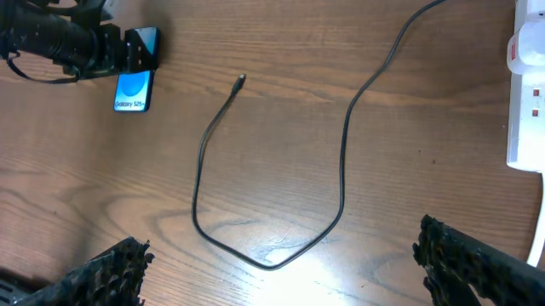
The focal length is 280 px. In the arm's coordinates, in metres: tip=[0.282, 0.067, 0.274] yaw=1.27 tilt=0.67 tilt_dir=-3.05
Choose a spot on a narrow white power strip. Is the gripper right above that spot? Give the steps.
Narrow white power strip: pixel (526, 106)
Where the gripper would land: (334, 217)
Gap right in the picture ≈ 0.207 m
Gap up in the picture ≈ 0.121 m
Picture right, in the arm's axes = (cos(yaw), sin(yaw)) = (cos(1.27), sin(1.27)) = (0.296, 0.955)
Picture up, in the arm's axes = (-sin(yaw), cos(yaw)) = (-0.955, 0.296)
Move = gap right × picture right + gap up × picture up = 0.207 × (0.296, 0.955) + 0.121 × (-0.955, 0.296) = (-0.054, 0.234) m
Target = tip + move = (0.282, 0.067) + (-0.054, 0.234) = (0.228, 0.301) m
Length of the move = √((-0.054)² + 0.234²) = 0.240 m
Lined up (within 0.02 m)? 0.240 ≥ 0.02, so no
